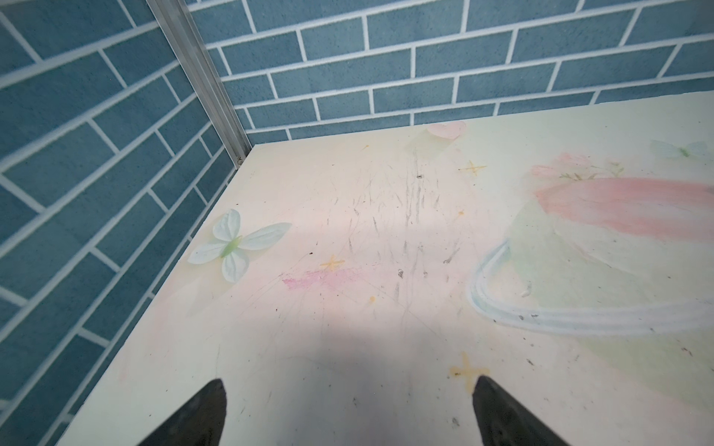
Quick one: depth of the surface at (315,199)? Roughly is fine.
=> 31 cm
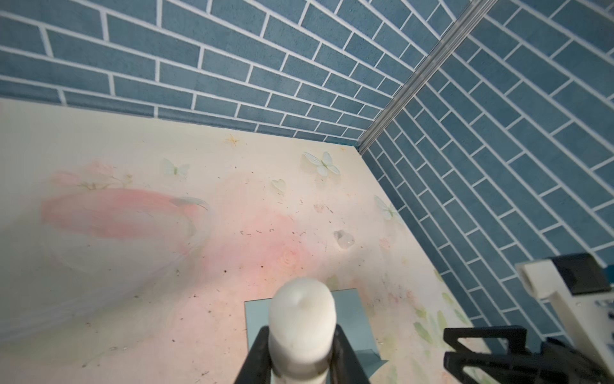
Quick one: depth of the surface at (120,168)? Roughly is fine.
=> 32 cm
